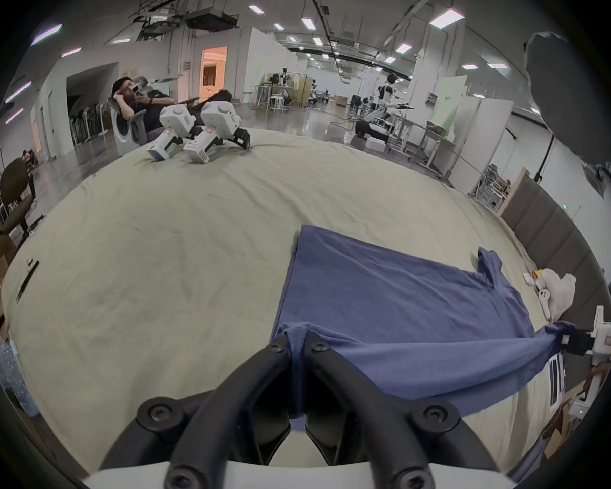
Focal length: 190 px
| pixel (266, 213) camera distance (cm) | 33.6 |
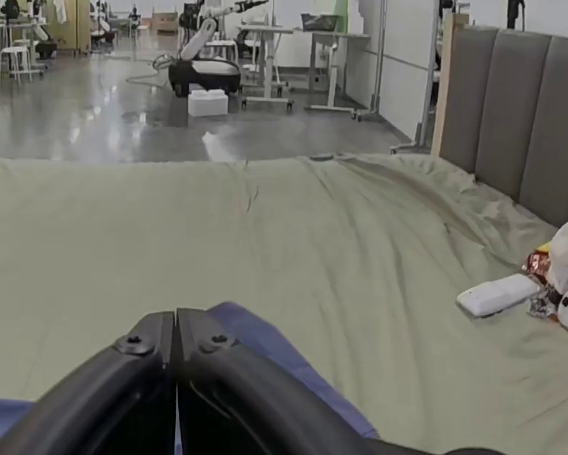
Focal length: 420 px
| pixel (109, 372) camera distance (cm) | 7.7 |
